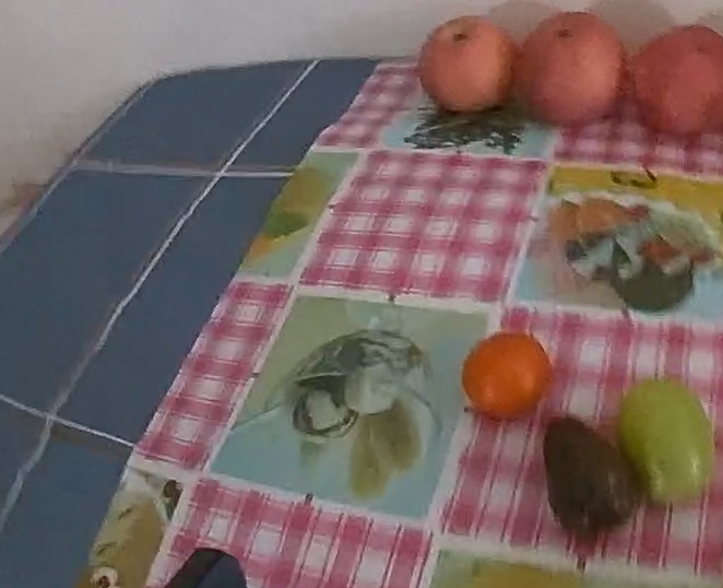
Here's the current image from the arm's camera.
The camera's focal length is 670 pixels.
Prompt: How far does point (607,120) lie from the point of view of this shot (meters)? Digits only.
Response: 0.421

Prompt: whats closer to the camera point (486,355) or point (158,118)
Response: point (486,355)

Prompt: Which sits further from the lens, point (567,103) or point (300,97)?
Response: point (300,97)

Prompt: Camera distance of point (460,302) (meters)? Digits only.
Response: 0.334

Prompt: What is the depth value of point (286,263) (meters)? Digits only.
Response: 0.369

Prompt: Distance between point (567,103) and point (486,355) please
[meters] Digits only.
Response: 0.218

